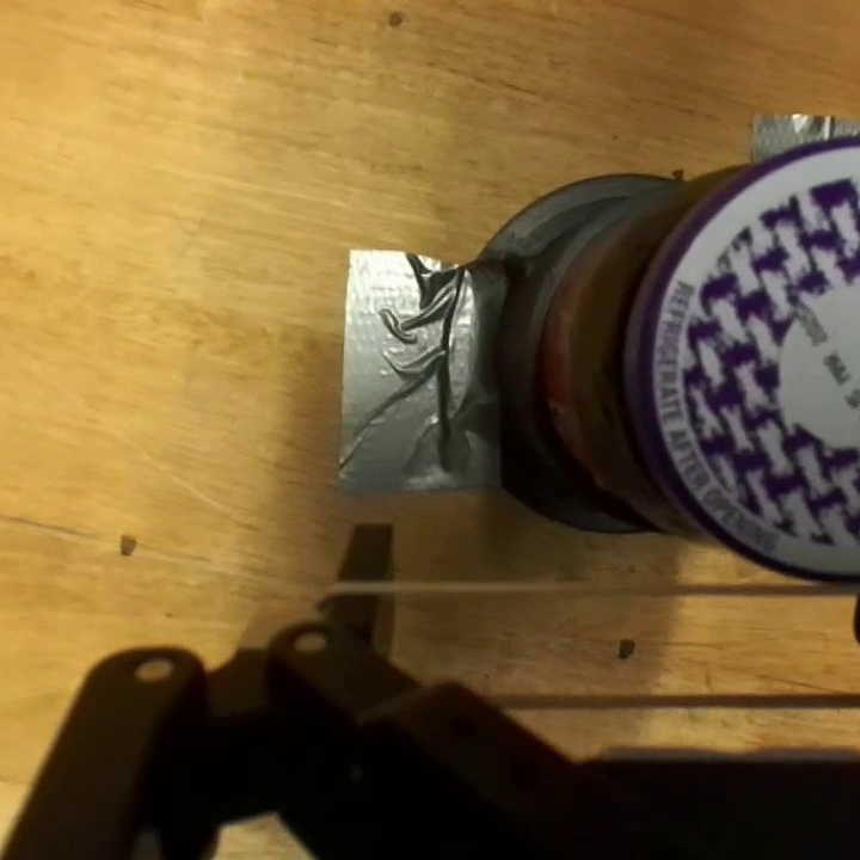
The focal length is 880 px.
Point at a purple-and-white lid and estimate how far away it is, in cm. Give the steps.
Pixel: (848, 350)
Opposite edges: (848, 140), (848, 577)
Apparent size = 577 - 140 = 437 px
Actual size: about 6.1 cm
Distance = focal length * actual size / apparent size = 880 * 6.1 / 437 = 12.3 cm
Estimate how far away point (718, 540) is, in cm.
12.4
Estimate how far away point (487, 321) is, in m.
0.25
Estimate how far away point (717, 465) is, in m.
0.12
